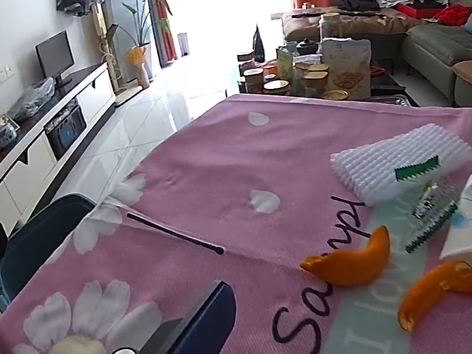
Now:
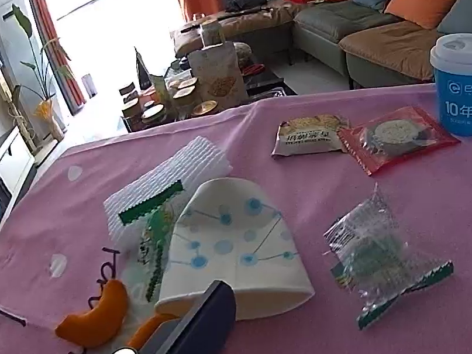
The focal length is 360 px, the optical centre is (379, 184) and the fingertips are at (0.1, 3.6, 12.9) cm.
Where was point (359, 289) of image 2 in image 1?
out of view
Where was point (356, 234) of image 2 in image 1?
out of view
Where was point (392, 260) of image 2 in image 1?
out of view
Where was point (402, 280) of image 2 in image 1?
out of view
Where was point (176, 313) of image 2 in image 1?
out of view
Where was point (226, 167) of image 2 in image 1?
[471, 157]
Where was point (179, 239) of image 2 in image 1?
[471, 203]
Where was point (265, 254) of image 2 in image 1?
out of view
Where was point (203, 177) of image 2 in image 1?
[457, 159]
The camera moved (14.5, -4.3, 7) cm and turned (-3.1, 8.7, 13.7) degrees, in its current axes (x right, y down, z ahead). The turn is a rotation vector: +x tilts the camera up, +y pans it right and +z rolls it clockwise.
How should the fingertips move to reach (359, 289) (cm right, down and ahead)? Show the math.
Same point in image 1: out of view, so can't triangulate
Depth by eye: about 17.8 cm
Right of the camera: about -1.0 cm
Down from the camera: about 5.4 cm
From the fingertips = (right, down, depth) - fingertips = (-1.0, 5.4, 17.8) - (0.1, 3.6, 12.9) = (-1.1, 1.8, 4.9) cm
Between the fingers? no
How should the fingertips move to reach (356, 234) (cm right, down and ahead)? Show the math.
Same point in image 1: out of view, so can't triangulate
Depth by eye: about 18.4 cm
Right of the camera = (x - centre x) * depth / focal length = (356 - 379) * 18.4 / 360 = -1.2 cm
Down from the camera = (y - centre y) * depth / focal length = (234 - 184) * 18.4 / 360 = 2.6 cm
From the fingertips = (right, down, depth) - fingertips = (-1.2, 2.6, 18.4) - (0.1, 3.6, 12.9) = (-1.3, -1.0, 5.5) cm
Between the fingers? no
